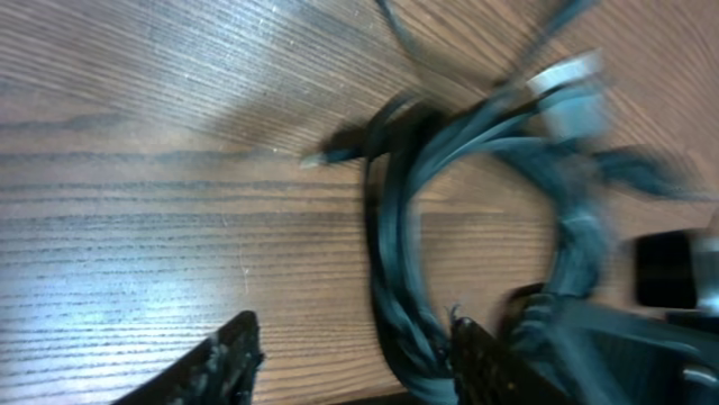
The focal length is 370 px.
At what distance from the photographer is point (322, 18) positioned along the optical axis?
21.9 centimetres

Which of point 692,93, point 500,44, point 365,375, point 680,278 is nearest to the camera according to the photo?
point 680,278

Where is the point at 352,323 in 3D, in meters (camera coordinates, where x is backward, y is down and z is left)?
(-0.307, 0.101, 0.007)

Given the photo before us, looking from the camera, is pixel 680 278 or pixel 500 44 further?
pixel 500 44

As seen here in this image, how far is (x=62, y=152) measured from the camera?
17.6 cm

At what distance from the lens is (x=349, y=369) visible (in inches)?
12.66

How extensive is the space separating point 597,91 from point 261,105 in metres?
0.359

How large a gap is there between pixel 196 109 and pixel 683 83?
59.9 cm

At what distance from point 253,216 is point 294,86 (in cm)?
8.6

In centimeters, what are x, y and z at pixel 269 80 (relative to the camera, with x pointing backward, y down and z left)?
(-21.4, -7.2, 5.4)

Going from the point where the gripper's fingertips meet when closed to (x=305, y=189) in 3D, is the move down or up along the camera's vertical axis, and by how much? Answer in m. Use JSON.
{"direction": "up", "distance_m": 0.043}

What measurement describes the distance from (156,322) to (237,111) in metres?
0.138

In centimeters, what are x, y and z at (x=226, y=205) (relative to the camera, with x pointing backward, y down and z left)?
(-22.4, 0.1, 8.2)

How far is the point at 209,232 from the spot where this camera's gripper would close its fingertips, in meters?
0.158

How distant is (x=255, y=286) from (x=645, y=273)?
0.778ft

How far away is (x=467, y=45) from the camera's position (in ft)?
0.919

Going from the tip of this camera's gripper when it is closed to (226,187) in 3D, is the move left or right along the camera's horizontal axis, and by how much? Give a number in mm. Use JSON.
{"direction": "left", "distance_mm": 80}

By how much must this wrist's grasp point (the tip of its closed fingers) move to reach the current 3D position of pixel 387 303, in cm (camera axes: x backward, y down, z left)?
(-20.7, 4.9, -2.3)

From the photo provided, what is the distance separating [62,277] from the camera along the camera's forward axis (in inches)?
7.53

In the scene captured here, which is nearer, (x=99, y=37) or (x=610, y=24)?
(x=99, y=37)

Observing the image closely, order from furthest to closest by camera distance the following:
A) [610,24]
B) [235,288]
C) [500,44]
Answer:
[610,24], [500,44], [235,288]

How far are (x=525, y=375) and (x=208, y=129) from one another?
0.196 meters

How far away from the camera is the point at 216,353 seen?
69mm

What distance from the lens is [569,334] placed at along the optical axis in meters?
0.149

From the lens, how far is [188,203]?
212 millimetres

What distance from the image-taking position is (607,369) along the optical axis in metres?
0.148

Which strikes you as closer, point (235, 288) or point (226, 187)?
point (226, 187)
